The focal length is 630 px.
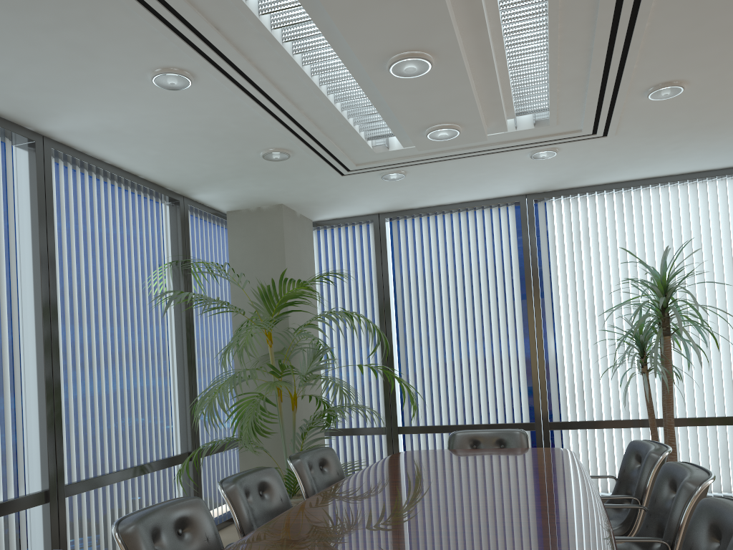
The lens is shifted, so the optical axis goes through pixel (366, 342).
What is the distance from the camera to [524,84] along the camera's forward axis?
380cm

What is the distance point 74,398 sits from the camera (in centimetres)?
438

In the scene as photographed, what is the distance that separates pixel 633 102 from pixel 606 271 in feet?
7.48

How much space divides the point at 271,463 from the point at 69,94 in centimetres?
367

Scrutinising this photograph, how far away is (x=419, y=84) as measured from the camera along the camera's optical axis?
10.6ft

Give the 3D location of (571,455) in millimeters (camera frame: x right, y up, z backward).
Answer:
(1382, -766, -4255)

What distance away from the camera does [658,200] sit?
19.7ft

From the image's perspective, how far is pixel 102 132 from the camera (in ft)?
13.4

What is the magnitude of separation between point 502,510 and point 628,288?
13.0ft

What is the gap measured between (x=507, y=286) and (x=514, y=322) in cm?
38

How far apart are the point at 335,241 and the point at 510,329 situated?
2.12m

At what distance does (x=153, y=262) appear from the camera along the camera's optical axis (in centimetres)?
537

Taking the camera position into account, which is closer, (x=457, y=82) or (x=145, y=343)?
(x=457, y=82)

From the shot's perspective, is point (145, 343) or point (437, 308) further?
point (437, 308)

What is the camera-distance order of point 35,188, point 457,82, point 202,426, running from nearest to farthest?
point 457,82
point 35,188
point 202,426

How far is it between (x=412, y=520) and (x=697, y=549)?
1108 millimetres

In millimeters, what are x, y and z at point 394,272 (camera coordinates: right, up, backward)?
(304, 749, -6784)

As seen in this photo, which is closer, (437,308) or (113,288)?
(113,288)

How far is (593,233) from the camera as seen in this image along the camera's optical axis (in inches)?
243

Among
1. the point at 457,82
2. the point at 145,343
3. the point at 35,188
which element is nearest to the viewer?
the point at 457,82

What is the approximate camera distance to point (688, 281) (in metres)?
5.95

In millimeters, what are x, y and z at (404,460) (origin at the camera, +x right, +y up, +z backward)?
(265, -837, -4457)

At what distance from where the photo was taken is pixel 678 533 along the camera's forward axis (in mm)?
2700
